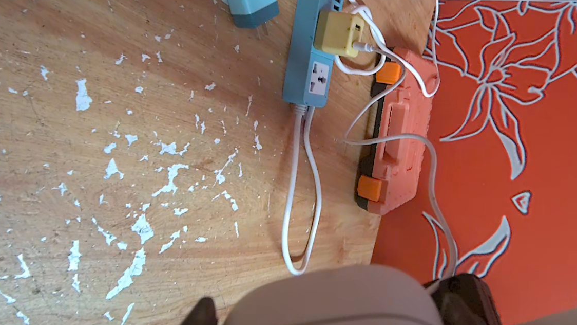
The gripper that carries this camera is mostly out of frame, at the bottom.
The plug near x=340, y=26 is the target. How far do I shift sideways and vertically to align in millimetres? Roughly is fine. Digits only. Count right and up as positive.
[14, 3]
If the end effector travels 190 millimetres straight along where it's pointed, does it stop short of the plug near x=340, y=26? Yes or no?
Yes
